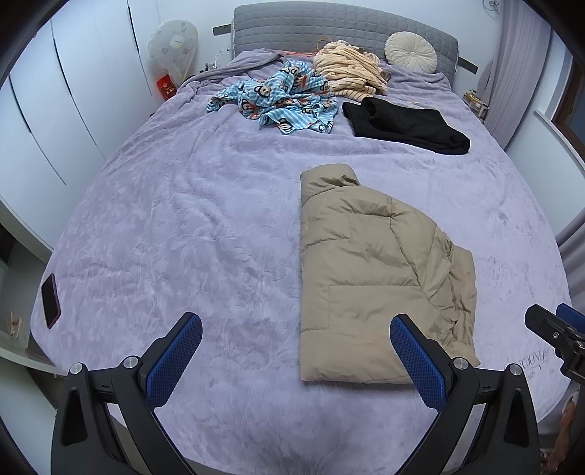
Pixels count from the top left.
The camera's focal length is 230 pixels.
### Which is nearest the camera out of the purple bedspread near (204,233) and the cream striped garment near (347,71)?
The purple bedspread.

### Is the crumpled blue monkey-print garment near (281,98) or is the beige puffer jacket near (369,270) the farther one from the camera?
The crumpled blue monkey-print garment.

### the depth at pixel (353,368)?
24.8 cm.

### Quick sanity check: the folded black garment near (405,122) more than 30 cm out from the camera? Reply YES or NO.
YES.

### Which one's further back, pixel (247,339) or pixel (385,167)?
Pixel (385,167).

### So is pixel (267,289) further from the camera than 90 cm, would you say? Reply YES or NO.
NO.

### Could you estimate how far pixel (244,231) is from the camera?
45.7 cm.

